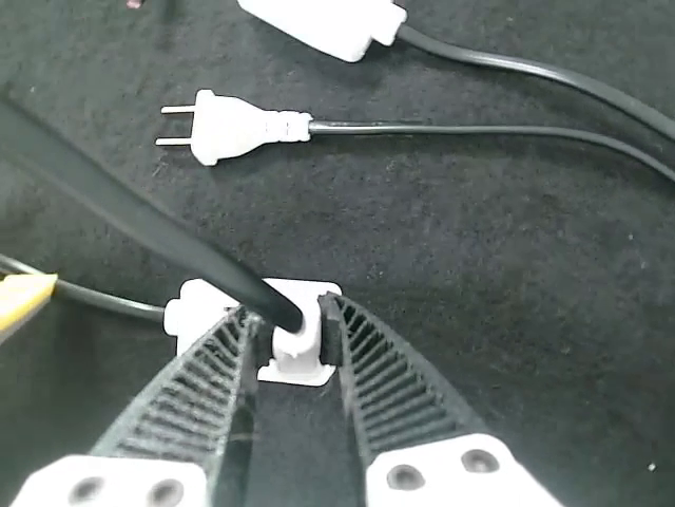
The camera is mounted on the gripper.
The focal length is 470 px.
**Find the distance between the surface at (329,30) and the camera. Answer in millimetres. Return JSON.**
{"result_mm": 153}

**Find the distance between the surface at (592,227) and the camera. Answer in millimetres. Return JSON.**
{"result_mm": 144}

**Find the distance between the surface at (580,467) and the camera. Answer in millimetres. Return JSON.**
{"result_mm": 139}

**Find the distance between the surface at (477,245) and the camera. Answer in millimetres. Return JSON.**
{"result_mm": 149}

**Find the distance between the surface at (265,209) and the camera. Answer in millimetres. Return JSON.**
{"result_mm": 161}

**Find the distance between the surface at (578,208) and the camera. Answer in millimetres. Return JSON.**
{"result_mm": 145}

